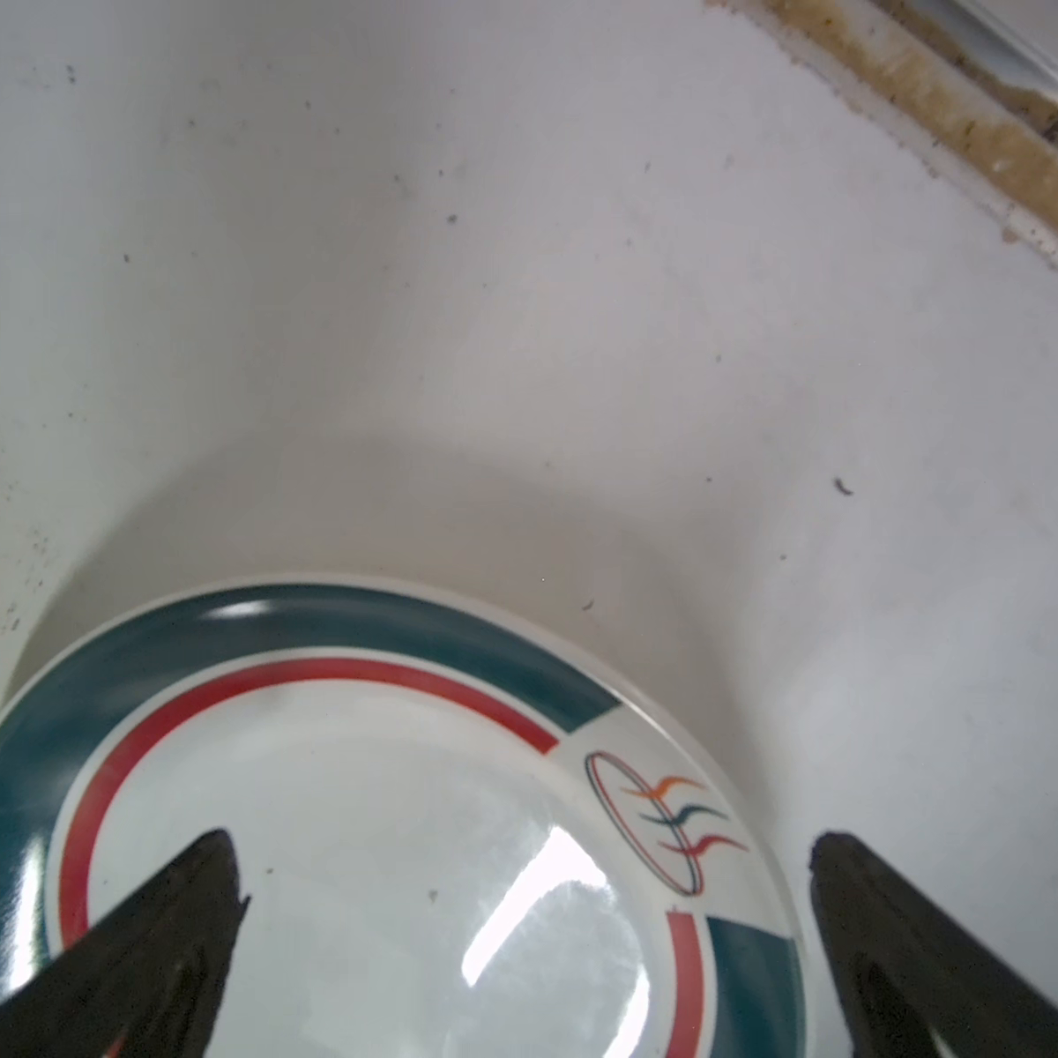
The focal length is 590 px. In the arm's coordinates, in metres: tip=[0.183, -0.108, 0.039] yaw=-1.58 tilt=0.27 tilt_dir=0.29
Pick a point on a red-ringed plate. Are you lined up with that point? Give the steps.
Red-ringed plate: pixel (395, 778)
Spot straight below the gripper: (522, 757)
Gap right in the picture ≈ -0.027 m
Gap up in the picture ≈ -0.008 m
Picture right, in the arm's axes = (cos(yaw), sin(yaw)) = (cos(-1.58), sin(-1.58)) = (-0.009, -1.000)
Picture up, in the arm's axes = (-sin(yaw), cos(yaw)) = (1.000, -0.009)
Move = gap right · picture right + gap up · picture up = -0.027 · (-0.009, -1.000) + (-0.008) · (1.000, -0.009) = (-0.008, 0.027) m
Target = tip + move = (0.183, -0.108) + (-0.008, 0.027) = (0.175, -0.081) m
Length of the move = √((-0.008)² + 0.027²) = 0.028 m
Lined up (within 0.02 m)? 0.028 ≥ 0.02, so no
